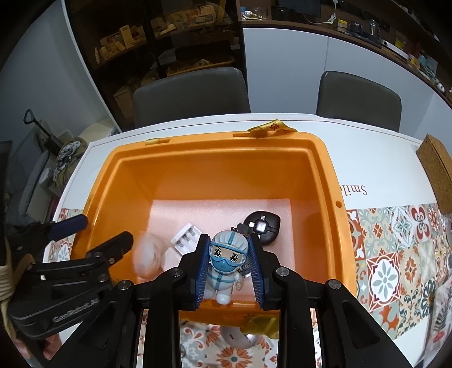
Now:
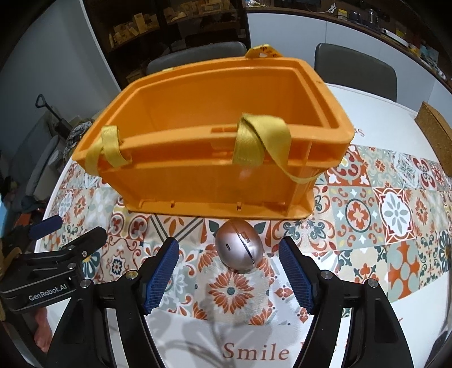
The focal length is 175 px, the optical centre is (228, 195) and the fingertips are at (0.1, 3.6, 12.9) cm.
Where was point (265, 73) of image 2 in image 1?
[272, 155]
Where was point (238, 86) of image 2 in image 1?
[239, 167]
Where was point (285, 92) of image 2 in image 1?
[293, 173]
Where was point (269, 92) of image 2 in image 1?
[274, 172]
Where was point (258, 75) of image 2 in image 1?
[265, 157]
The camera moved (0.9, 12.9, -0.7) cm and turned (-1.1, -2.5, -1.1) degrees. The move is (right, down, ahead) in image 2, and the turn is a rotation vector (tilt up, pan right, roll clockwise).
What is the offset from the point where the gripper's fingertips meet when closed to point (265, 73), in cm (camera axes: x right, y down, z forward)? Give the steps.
Same point in image 1: (272, 155)
Lens distortion: too large to triangulate
Depth ~ 20.7 cm
Right of the camera ~ 5.4 cm
Down from the camera ~ -17.9 cm
Offset = (right, down, depth) - fingertips = (5.4, -17.9, 20.7) - (0.1, 3.6, 12.9) = (5.3, -21.5, 7.8) cm
If I closed now, would that point be between the fingertips? no
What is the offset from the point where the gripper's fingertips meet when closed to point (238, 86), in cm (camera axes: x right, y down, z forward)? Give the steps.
Same point in image 1: (239, 167)
Lens distortion: too large to triangulate
Depth ~ 23.3 cm
Right of the camera ~ 1.6 cm
Down from the camera ~ -16.9 cm
Offset = (right, down, depth) - fingertips = (1.6, -16.9, 23.3) - (0.1, 3.6, 12.9) = (1.5, -20.5, 10.4) cm
If I closed now, would that point be between the fingertips? no
